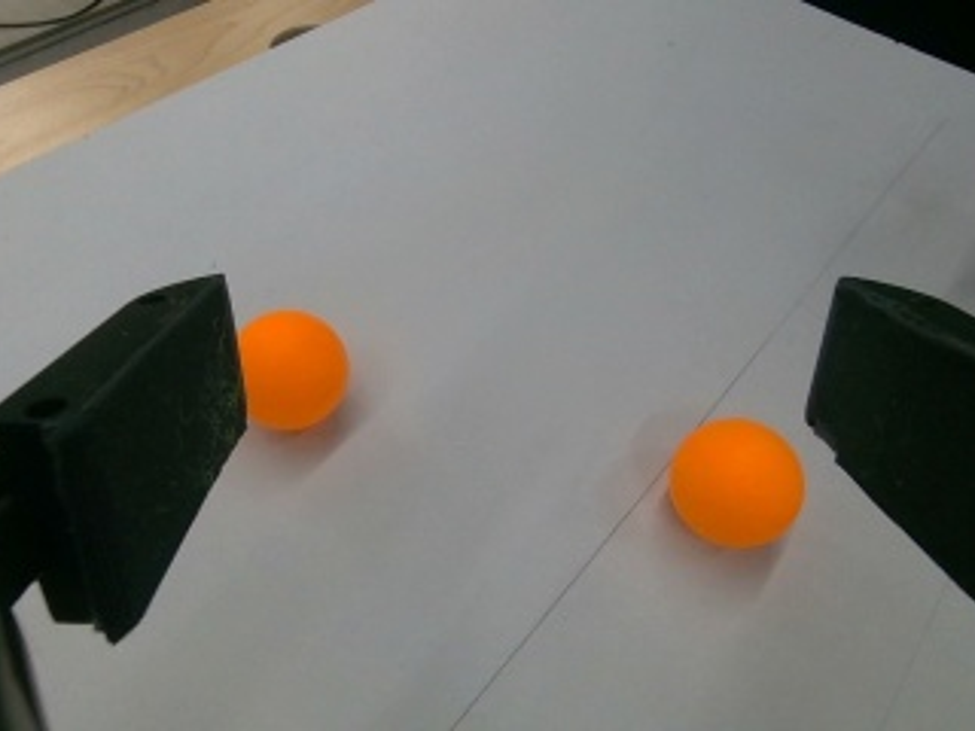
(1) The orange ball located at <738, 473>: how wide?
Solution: 3.8 cm wide.
